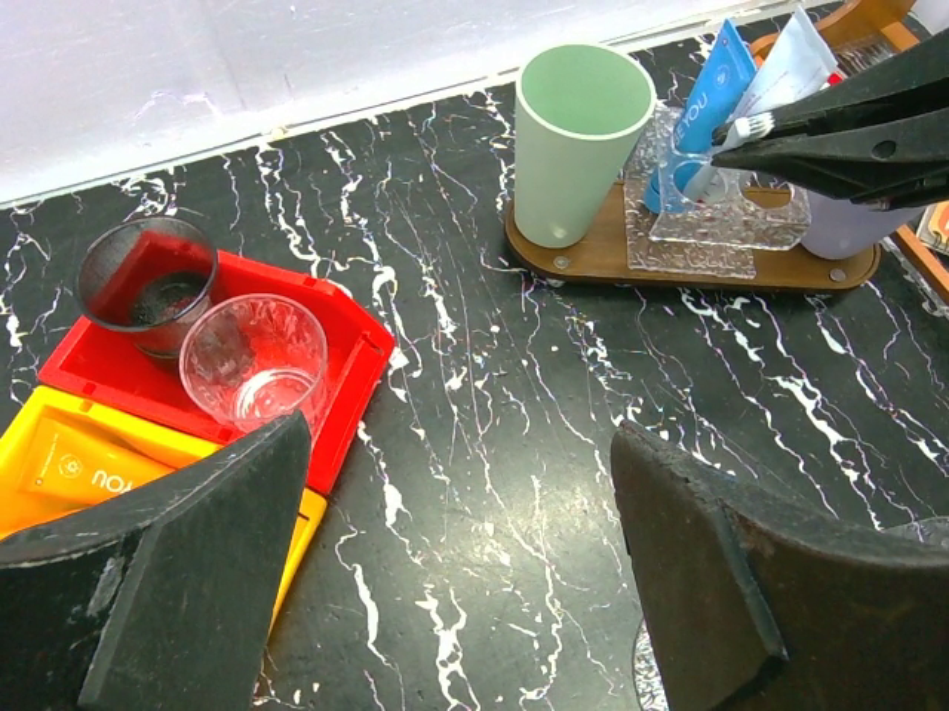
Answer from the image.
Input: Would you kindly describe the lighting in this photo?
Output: The scene is brightly lit, with some glare reflecting off the glossy black surface.
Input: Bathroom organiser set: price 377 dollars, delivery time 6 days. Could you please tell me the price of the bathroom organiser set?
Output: 377 dollars
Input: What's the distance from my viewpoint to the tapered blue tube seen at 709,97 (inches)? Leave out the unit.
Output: 14.7
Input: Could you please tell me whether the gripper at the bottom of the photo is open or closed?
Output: It is open.
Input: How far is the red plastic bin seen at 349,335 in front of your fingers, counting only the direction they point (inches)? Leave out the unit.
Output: 7.6
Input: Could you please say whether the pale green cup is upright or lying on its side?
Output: The pale green cup is standing upright.
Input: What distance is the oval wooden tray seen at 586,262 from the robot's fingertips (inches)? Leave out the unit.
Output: 13.2
